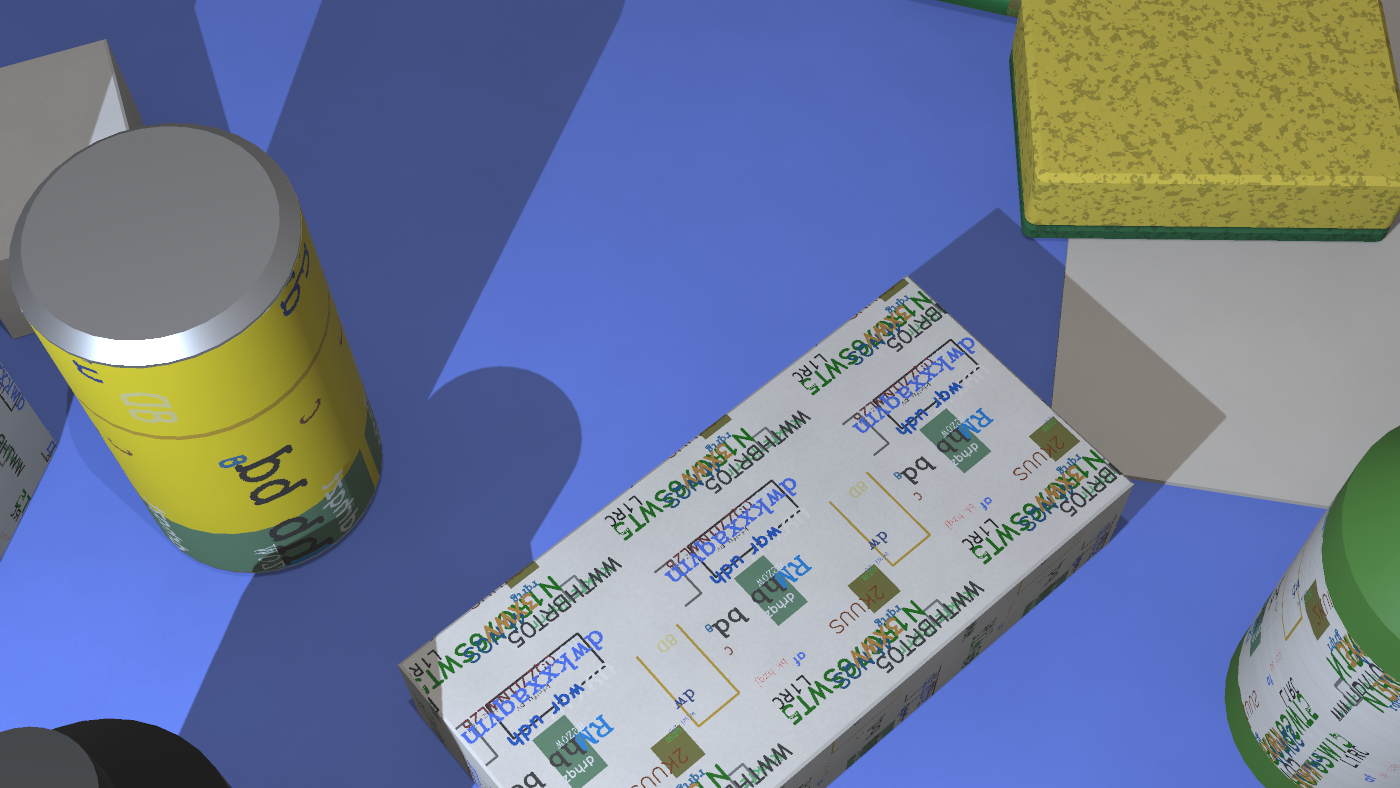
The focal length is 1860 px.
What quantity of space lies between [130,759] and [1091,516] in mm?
241

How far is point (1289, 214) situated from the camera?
0.543 meters

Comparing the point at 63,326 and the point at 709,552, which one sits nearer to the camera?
the point at 63,326

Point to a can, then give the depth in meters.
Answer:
(202, 341), 0.407 meters

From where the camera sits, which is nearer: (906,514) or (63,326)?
(63,326)

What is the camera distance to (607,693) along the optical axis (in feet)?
1.481

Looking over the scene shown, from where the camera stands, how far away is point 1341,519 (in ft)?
1.305

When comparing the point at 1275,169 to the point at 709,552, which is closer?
the point at 709,552

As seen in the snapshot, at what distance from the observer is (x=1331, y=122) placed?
538mm

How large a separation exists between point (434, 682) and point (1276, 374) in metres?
0.256

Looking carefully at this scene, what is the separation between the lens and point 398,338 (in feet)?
1.790

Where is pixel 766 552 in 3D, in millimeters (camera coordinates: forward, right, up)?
(469, 17, -40)

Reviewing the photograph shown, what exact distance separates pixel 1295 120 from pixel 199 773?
355 millimetres

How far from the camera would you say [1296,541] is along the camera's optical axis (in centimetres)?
51.1

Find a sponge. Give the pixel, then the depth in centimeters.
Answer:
(1206,120), 53.9 centimeters

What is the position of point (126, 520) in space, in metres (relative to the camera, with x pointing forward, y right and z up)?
(0.518, -0.160, -0.035)

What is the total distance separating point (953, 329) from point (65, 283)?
0.227 metres

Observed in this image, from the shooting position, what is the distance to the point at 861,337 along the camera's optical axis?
1.637 feet

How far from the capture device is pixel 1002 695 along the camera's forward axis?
1.609 feet
